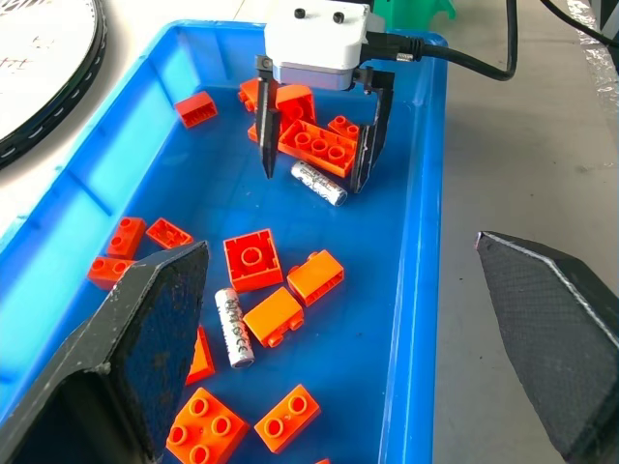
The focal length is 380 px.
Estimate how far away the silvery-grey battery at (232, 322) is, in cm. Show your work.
True size ≈ 4.5 cm
Opposite edges: (223, 289), (244, 366)
Apparent size = sqrt((244 - 223)^2 + (366 - 289)^2) = 80 px
Depth = focal length * true size / apparent size = 380 * 4.5 / 80 = 21.4 cm
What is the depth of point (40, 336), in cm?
22.4
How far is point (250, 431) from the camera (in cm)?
19.3
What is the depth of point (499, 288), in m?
0.09
